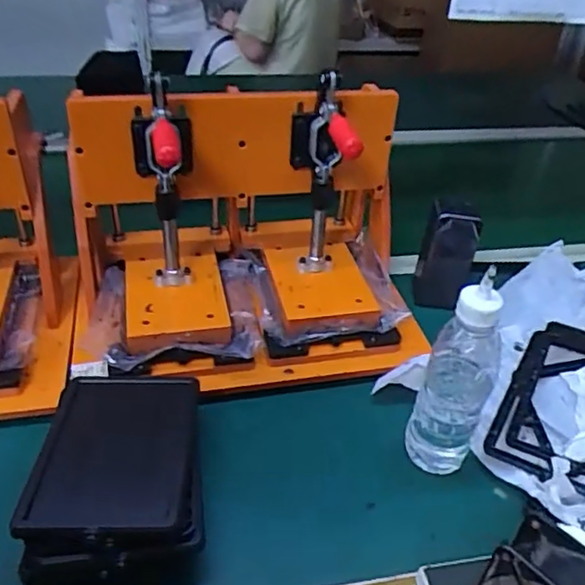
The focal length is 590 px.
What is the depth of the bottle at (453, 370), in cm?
51.0
